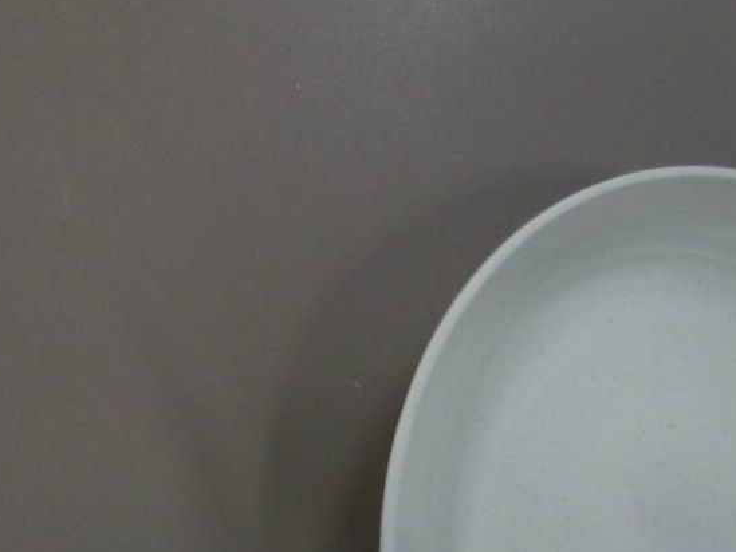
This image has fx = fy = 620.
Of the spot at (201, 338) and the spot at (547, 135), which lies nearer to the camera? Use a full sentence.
In this photo, of the spot at (201, 338) and the spot at (547, 135), the one closer to the camera is the spot at (201, 338).

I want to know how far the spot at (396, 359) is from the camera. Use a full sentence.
Measured from the camera, the spot at (396, 359) is 172 mm away.

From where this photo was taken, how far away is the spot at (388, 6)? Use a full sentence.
The image puts the spot at (388, 6) at a depth of 192 mm.

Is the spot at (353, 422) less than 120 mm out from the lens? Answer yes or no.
no

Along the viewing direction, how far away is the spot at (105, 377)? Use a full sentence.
Looking through the camera, the spot at (105, 377) is about 155 mm away.

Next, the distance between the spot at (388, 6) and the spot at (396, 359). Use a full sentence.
The 3D distance between the spot at (388, 6) and the spot at (396, 359) comes to 107 mm.

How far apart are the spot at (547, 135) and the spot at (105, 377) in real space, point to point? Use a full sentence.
The spot at (105, 377) lies at a distance from the spot at (547, 135) of about 146 mm.

